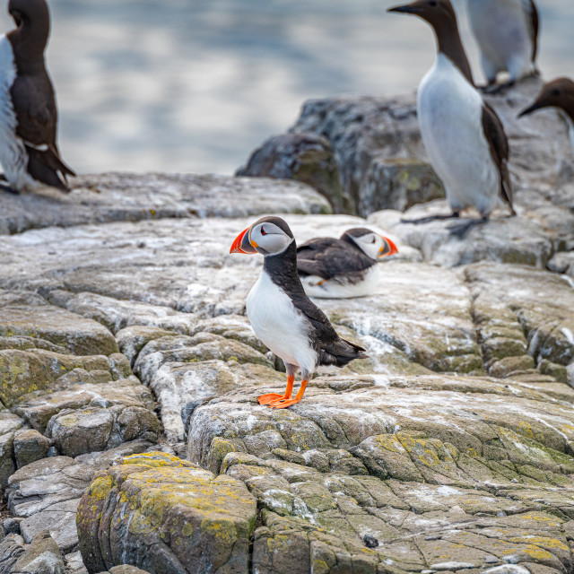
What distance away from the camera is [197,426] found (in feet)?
31.5

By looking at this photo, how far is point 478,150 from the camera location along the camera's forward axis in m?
20.0

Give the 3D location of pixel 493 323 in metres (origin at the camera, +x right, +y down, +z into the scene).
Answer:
(2.03, 0.36, 14.61)

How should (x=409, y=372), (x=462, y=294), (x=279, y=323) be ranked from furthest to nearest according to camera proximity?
1. (x=462, y=294)
2. (x=409, y=372)
3. (x=279, y=323)

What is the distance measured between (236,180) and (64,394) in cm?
1561

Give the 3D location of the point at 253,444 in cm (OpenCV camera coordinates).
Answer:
(-20, 95, 897)

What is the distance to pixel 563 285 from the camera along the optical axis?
17.2 metres

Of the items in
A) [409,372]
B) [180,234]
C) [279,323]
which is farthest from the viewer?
[180,234]

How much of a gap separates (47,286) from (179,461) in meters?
6.15

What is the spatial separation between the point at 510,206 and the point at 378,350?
8.28 metres

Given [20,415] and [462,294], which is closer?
[20,415]

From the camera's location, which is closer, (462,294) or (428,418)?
(428,418)

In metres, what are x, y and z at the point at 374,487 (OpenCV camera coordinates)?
(0.50, 1.14, 8.48)

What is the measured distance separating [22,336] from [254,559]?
17.4 feet

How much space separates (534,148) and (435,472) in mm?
20783

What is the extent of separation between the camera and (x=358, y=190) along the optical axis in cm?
3216

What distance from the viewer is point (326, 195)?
30.3 m

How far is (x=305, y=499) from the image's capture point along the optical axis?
7883 millimetres

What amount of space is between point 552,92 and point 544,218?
1.89 meters

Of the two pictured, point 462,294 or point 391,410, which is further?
point 462,294

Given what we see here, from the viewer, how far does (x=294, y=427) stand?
9266 mm

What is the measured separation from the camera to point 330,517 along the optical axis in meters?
7.72

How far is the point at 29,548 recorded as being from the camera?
8227 millimetres
